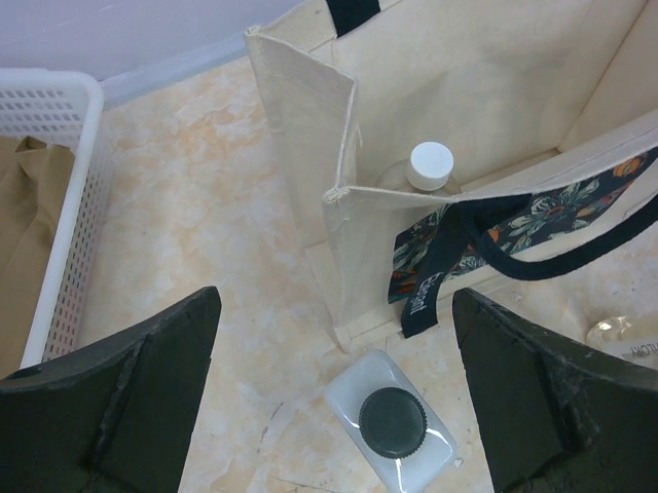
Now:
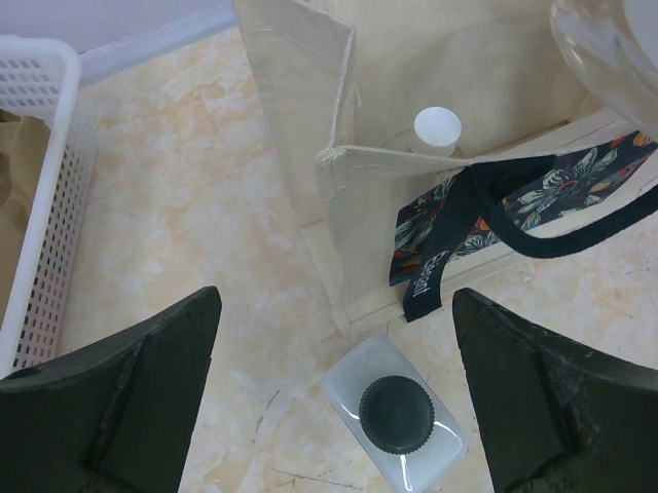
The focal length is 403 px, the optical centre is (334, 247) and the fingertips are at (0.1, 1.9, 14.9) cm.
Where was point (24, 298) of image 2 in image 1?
[49, 311]
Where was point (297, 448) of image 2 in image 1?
[300, 458]
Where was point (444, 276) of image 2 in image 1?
[440, 295]
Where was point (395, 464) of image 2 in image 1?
[391, 468]
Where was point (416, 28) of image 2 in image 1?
[414, 69]
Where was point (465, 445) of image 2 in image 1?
[457, 453]
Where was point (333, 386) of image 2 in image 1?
[335, 397]
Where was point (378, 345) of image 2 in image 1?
[377, 359]
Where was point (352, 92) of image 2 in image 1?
[354, 133]
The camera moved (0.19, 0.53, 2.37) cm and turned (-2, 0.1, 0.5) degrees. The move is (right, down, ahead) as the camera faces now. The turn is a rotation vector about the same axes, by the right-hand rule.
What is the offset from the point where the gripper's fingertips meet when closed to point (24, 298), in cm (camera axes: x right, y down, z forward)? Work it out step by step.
Same point in image 1: (49, 311)
Lens distortion: small
With the camera's turn undone = (49, 311) rotated by (2, -0.1, -0.5) degrees = (50, 299)
Disparity in x = 50 − 24 = 26 px
Pixels from centre = 50 − 334 = -284 px
Depth = (focal length × move right − pixels from centre × move ahead) ÷ disparity = (403 × 0.19 − (-284) × 2.37) ÷ 26 = (76.57 − (-673.08)) ÷ 26 = 749.65 ÷ 26 = 28.8 cm
Right of the camera ≈ -22.5 cm
Down from the camera ≈ 3.7 cm
From the fingertips = (right, down, depth) − fingertips = (-22.5, 3.7, 28.8) − (0.1, 1.9, 14.9) = (-22.6, 1.8, 13.9) cm
Would closing now pinch that exact spot? no
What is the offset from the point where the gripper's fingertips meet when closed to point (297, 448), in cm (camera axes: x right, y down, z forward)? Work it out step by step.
Same point in image 1: (300, 458)
Lens distortion: small
With the camera's turn undone = (300, 458) rotated by (2, -0.1, -0.5) degrees = (302, 441)
Disparity in y = 441 − 448 = -7 px, too small to triangulate
Estimated depth ≈ 34.4 cm
Right of the camera = (x − centre x) × depth ÷ focal length = (297 − 334) × 34.4 ÷ 403 = -3.2 cm
Down from the camera = (y − centre y) × depth ÷ focal length = (448 − 247) × 34.4 ÷ 403 = 17.2 cm
From the fingertips = (right, down, depth) − fingertips = (-3.2, 17.2, 34.4) − (0.1, 1.9, 14.9) = (-3.3, 15.3, 19.5) cm
Would closing now pinch that exact spot? no
